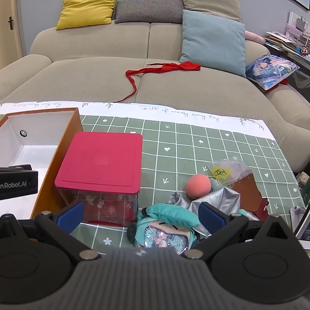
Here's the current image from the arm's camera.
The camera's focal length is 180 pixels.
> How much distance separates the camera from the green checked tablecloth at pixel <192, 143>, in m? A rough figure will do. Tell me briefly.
Close to 0.47 meters.
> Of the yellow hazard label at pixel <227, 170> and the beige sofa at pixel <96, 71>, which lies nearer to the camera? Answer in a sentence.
It looks like the yellow hazard label is nearer.
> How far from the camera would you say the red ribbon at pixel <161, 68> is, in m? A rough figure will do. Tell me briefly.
Estimated at 0.78 meters.
